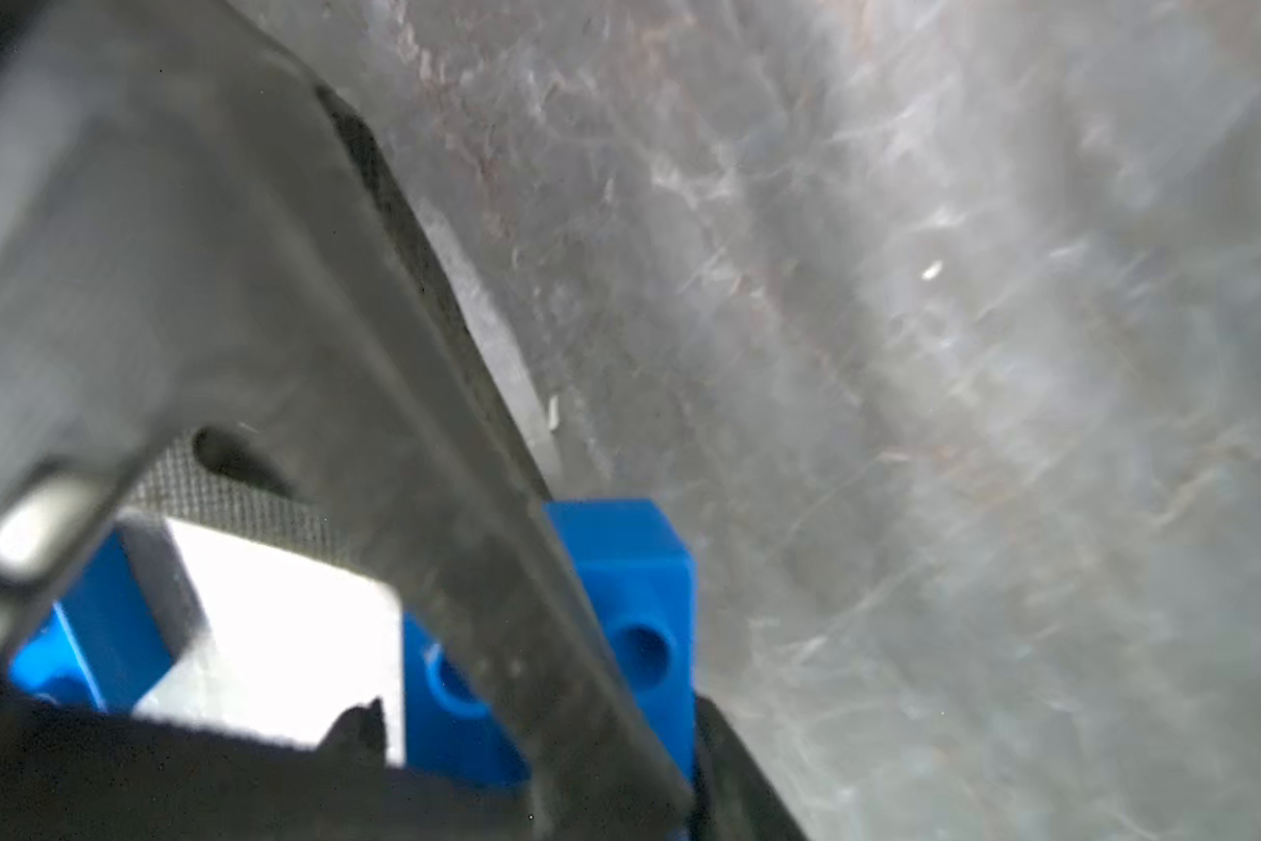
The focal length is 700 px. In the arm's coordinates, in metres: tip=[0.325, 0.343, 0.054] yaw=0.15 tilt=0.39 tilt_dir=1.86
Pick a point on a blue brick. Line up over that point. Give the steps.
Blue brick: at (642, 576)
Going straight down, the gripper lands at: (537, 736)
Offset right in the image ≈ 0.012 m
Offset up in the image ≈ 0.027 m
Image right, in the arm's axes = (cos(yaw), sin(yaw)) = (cos(0.15), sin(0.15)) = (0.989, 0.149)
Image up, in the arm's axes = (-sin(yaw), cos(yaw)) = (-0.149, 0.989)
Move = offset right * image right + offset up * image up = 0.012 * (0.989, 0.149) + 0.027 * (-0.149, 0.989) = (0.008, 0.028) m
New position = tip + move = (0.325, 0.343) + (0.008, 0.028) = (0.333, 0.371) m
Length of the move = sqrt(0.008^2 + 0.028^2) = 0.029 m
Lined up to begin with (within 0.02 m)? 0.029 >= 0.02, so no
